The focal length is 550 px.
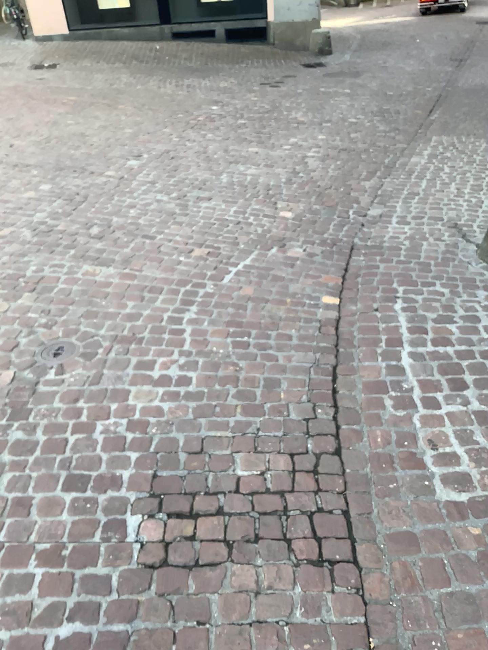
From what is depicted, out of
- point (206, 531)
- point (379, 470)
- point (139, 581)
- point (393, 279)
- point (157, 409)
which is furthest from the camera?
point (393, 279)

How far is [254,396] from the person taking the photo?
7.64 ft

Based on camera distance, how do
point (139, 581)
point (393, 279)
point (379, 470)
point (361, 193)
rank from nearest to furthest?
point (139, 581) < point (379, 470) < point (393, 279) < point (361, 193)

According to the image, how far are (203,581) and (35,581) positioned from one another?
49 cm

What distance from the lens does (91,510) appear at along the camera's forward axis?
1.82 m

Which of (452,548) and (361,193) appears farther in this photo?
(361,193)

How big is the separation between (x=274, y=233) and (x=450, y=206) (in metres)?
1.43

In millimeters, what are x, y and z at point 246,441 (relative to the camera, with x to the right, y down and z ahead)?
(14, 475, 2096)

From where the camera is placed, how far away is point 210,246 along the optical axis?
12.1ft

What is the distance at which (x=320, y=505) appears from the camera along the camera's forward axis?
1826 millimetres

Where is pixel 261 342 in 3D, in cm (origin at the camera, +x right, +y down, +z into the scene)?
(9, 12, 268)

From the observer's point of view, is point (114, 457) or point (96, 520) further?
point (114, 457)

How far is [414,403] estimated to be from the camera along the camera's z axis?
2.24 m

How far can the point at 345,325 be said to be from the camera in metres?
2.81

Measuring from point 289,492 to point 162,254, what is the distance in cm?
209

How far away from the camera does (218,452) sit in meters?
2.05

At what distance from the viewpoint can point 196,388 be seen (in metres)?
2.38

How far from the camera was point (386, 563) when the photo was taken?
64.4 inches

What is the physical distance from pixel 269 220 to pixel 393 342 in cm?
175

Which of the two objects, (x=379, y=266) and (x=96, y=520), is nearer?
(x=96, y=520)

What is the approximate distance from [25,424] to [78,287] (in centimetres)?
116

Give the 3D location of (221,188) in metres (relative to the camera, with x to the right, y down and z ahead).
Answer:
(-0.19, -1.12, 4.72)

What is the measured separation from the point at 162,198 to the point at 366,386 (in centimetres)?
274
